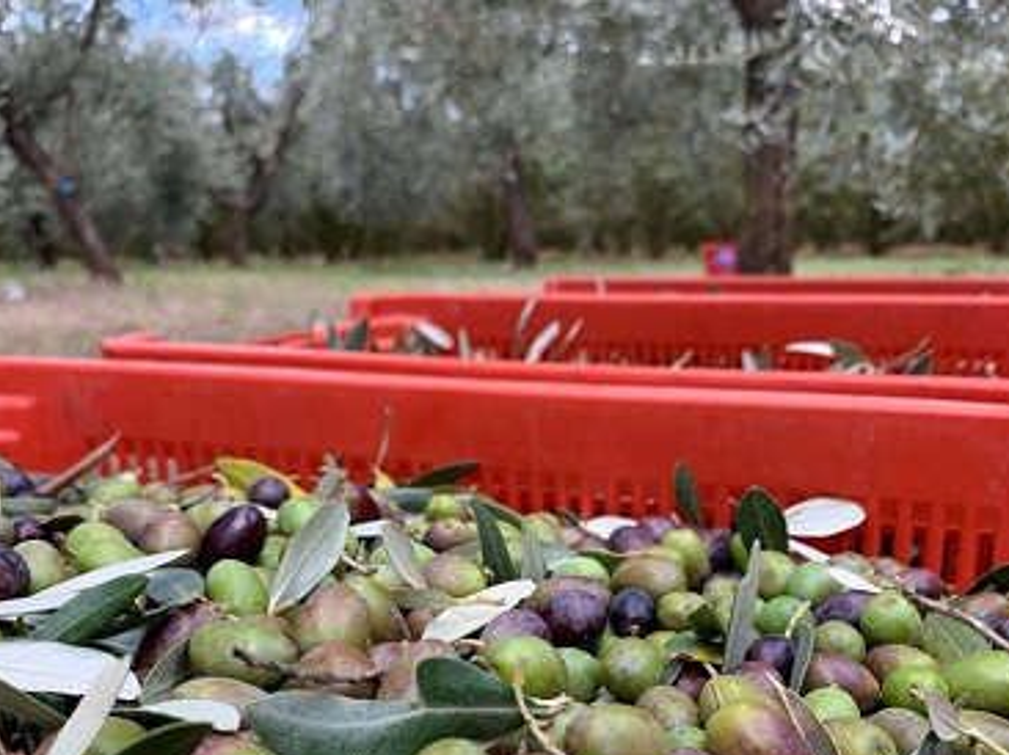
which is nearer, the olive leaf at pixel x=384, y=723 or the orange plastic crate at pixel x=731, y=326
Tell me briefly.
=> Closer: the olive leaf
